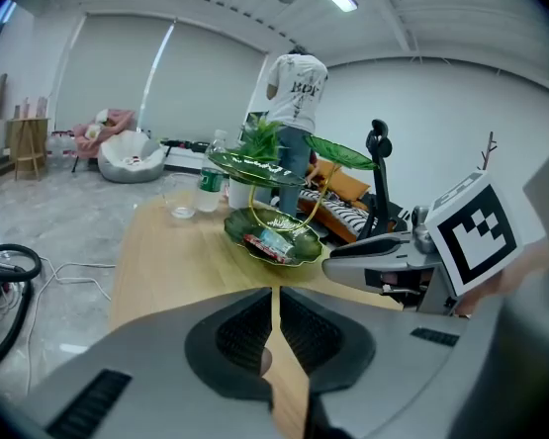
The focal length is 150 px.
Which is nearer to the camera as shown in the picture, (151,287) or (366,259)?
(366,259)

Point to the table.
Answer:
(274, 296)

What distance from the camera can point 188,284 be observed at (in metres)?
0.205

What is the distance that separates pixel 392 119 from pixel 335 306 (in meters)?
2.405

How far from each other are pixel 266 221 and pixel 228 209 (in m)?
0.143

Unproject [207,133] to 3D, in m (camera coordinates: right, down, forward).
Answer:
(-1.219, -1.534, 2.320)

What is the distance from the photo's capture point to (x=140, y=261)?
19.9 centimetres

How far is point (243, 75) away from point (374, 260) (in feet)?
10.832

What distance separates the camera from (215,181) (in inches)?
15.16

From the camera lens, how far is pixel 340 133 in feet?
6.654

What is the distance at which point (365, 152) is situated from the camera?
1756mm

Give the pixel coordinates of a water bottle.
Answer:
[214, 170]

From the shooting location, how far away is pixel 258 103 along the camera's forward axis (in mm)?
2359

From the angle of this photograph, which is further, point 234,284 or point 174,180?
point 174,180

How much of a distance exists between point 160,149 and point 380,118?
10.257 ft

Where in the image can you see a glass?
(179, 205)

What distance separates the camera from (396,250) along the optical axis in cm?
12.9

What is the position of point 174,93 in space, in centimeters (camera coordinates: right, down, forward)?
(-163.5, -202.5, 168.2)

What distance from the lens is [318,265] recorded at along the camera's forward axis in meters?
0.356

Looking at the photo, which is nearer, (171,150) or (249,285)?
(249,285)
